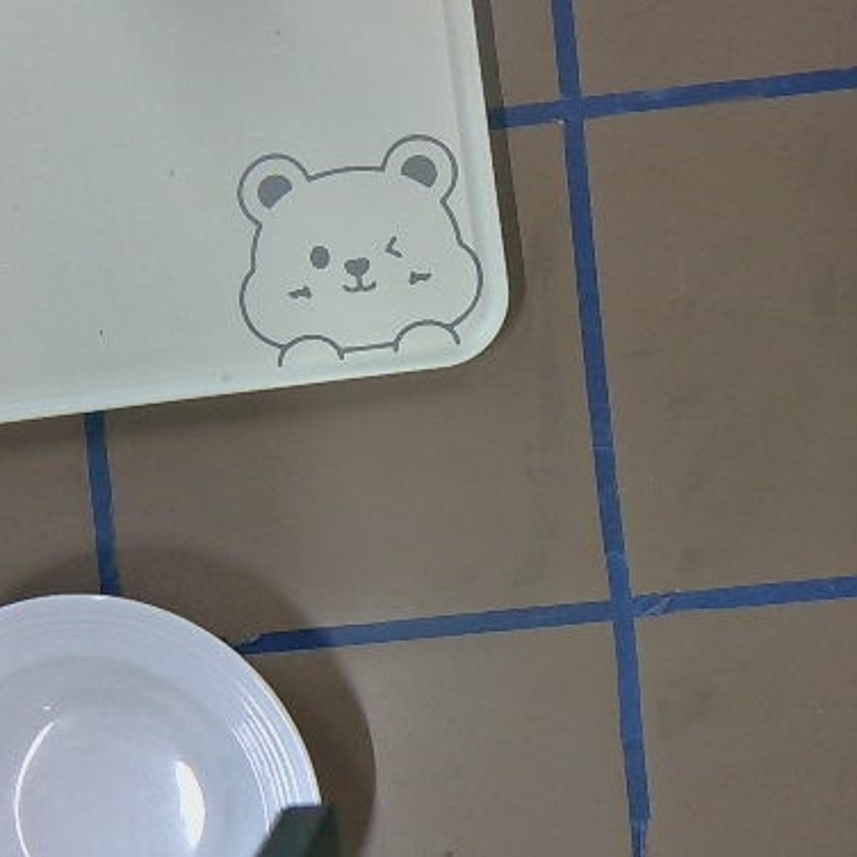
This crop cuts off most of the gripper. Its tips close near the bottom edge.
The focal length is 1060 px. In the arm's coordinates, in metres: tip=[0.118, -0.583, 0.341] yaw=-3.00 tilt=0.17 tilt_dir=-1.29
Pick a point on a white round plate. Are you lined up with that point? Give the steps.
White round plate: at (78, 769)
Going straight down, the gripper lands at: (623, 599)
Error right in the picture ≈ -0.263 m
Error up in the picture ≈ -0.076 m
Picture right, in the arm's axes = (cos(yaw), sin(yaw)) = (cos(-3.00), sin(-3.00)) = (-0.990, -0.141)
Picture up, in the arm's axes = (-sin(yaw), cos(yaw)) = (0.141, -0.990)
Move = error right × picture right + error up × picture up = -0.263 × (-0.990, -0.141) + (-0.076) × (0.141, -0.990) = (0.250, 0.112) m
Goal = tip + move = (0.118, -0.583) + (0.250, 0.112) = (0.368, -0.471) m
Distance to move = √(0.250² + 0.112²) = 0.274 m
Lined up (within 0.02 m)? 0.274 ≥ 0.02, so no
